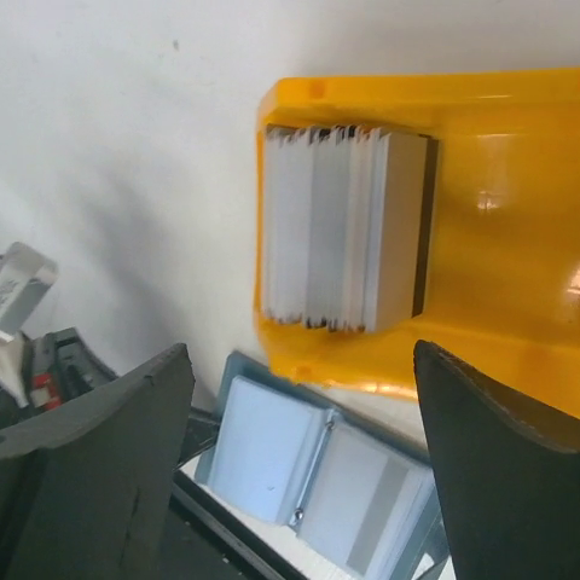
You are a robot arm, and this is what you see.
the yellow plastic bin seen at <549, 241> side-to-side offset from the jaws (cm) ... 11.3 to the right
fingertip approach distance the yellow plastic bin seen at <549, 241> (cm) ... 7.7
